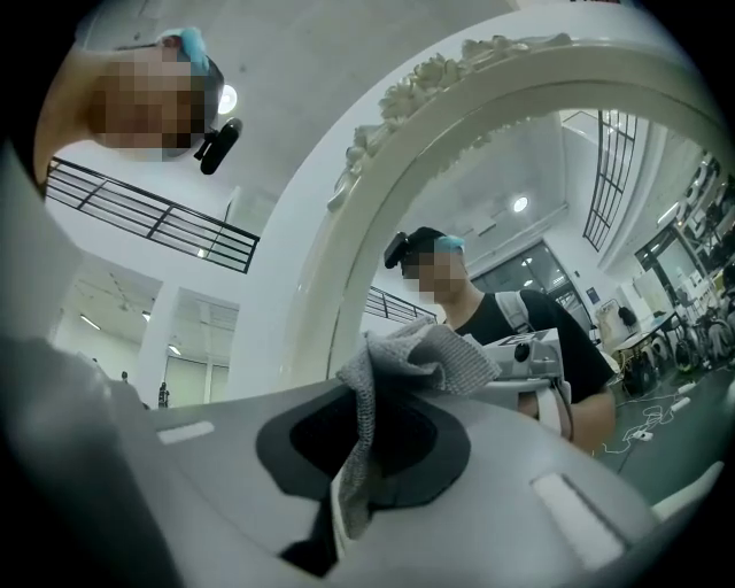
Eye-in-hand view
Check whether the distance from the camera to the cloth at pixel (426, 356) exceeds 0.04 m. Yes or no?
Yes.
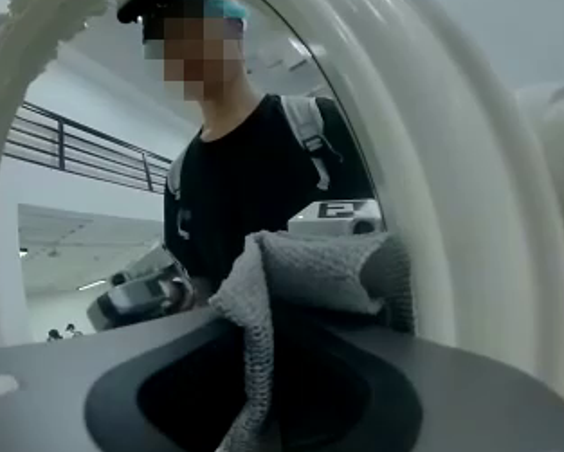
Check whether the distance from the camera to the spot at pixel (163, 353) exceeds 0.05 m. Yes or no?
Yes.
